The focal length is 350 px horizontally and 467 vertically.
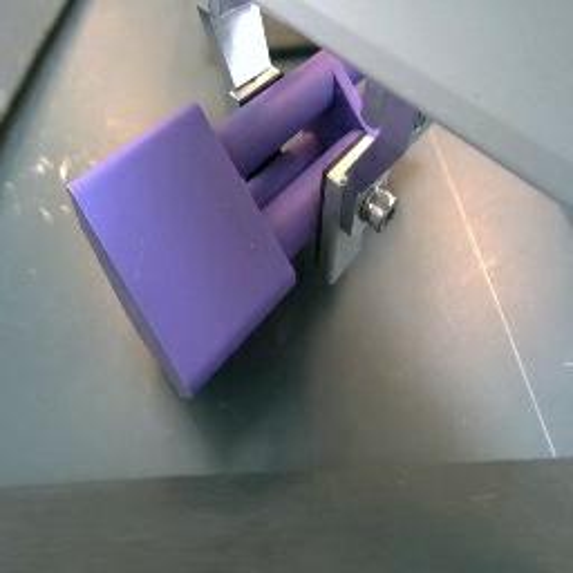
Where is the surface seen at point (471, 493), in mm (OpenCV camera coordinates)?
(53, 43, 96)

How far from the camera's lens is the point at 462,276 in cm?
15.0

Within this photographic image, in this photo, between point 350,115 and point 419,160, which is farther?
point 419,160

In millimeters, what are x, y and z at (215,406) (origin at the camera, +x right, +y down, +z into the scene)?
(-24, 33, 129)

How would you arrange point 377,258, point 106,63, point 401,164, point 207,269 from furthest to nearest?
point 106,63
point 401,164
point 377,258
point 207,269

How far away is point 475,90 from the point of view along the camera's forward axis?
0.197ft

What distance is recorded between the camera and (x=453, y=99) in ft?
0.206

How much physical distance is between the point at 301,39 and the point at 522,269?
0.173 meters

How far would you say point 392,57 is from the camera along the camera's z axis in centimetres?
6.8

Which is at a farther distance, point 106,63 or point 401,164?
point 106,63

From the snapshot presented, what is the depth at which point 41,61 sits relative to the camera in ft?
0.811

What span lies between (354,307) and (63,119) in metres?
0.202

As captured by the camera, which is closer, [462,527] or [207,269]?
[462,527]

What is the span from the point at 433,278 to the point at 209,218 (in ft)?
0.323

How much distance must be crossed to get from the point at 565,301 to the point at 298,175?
117 millimetres

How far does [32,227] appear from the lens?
0.578ft

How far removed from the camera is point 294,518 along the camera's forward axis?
0.299 ft

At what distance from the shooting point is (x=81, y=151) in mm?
203

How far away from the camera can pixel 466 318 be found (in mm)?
141

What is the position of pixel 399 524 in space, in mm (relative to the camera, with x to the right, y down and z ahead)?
(30, 45, 87)

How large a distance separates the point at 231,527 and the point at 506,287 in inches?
5.17

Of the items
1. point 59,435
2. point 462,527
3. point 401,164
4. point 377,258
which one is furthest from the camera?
point 401,164

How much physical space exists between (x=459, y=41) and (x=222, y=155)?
0.241 feet
